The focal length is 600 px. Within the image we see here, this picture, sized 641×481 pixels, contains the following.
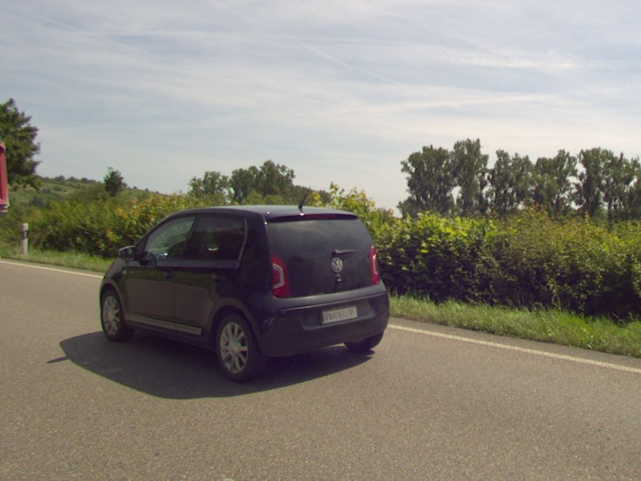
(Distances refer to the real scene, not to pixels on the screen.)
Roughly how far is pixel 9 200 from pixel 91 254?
5.33m

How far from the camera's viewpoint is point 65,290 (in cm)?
1166

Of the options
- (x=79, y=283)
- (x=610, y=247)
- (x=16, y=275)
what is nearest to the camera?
(x=610, y=247)

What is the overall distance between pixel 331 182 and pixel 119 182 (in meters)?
56.8

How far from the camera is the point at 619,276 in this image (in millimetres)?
7842

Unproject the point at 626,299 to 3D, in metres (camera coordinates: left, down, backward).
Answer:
(-4.28, 0.82, -7.96)

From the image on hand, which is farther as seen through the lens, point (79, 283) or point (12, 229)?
point (12, 229)

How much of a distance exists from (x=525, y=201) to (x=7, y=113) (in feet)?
108

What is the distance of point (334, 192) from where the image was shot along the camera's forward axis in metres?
12.7

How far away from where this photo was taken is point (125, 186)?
217ft

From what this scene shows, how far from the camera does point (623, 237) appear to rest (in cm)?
901

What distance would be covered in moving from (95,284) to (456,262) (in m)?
9.87

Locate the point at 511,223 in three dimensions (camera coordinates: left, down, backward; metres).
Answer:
(-3.65, -0.31, -11.06)

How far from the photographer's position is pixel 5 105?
117 ft

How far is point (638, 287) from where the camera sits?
25.3ft

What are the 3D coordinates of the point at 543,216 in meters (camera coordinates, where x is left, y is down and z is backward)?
(-4.32, -0.43, -11.08)

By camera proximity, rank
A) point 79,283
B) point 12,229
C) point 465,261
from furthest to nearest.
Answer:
1. point 12,229
2. point 79,283
3. point 465,261

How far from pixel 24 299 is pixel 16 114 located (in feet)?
88.8

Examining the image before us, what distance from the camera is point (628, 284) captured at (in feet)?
25.7

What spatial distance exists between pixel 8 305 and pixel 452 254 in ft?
26.7

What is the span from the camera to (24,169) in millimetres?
15626

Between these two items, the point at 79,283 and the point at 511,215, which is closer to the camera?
the point at 511,215

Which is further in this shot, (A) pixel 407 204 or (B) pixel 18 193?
(B) pixel 18 193
